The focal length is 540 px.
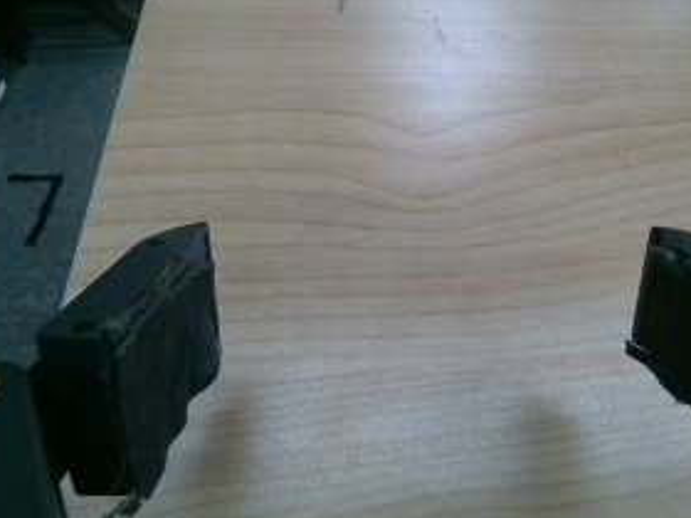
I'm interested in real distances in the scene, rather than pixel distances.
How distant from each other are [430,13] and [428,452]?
15.7 centimetres

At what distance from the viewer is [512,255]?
0.134m

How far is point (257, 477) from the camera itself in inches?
4.11

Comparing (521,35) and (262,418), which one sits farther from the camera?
(521,35)

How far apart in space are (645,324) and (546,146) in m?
0.081

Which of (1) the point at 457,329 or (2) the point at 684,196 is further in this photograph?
(2) the point at 684,196

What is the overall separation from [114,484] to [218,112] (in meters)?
0.118

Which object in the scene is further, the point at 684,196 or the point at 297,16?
the point at 297,16

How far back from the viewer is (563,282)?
0.130m

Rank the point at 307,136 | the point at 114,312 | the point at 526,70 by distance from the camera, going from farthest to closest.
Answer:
the point at 526,70 → the point at 307,136 → the point at 114,312

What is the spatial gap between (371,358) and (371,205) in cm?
4.3

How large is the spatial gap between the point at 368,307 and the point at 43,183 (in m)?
1.098

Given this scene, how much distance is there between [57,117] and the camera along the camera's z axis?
3.764 ft

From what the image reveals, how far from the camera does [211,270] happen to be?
92 millimetres

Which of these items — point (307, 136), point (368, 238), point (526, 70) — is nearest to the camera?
point (368, 238)

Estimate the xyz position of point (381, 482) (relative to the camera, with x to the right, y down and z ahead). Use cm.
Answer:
(0.7, 4.3, 10.4)

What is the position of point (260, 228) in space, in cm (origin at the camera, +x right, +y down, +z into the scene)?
(-2.2, -0.8, 13.8)

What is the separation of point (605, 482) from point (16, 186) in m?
1.167

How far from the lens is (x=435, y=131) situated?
15.9 cm

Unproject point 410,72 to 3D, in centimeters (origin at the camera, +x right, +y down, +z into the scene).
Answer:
(2.2, -6.1, 17.4)

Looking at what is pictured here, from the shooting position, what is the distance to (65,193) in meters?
1.029

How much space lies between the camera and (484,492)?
10.3 centimetres

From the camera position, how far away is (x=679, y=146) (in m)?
0.158
